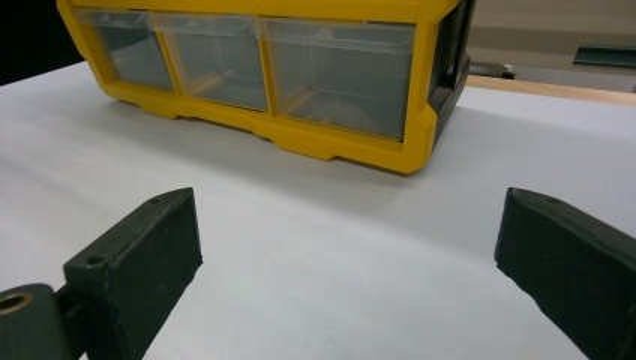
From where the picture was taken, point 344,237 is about 20.1 centimetres away.
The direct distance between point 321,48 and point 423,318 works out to 18.3 centimetres.
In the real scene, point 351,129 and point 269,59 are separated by 8.6 centimetres, point to point.
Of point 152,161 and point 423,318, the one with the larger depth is point 152,161.
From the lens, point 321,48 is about 23.1 centimetres away.
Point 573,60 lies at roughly 109.0 centimetres from the camera.
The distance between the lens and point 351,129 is 25.4 centimetres.
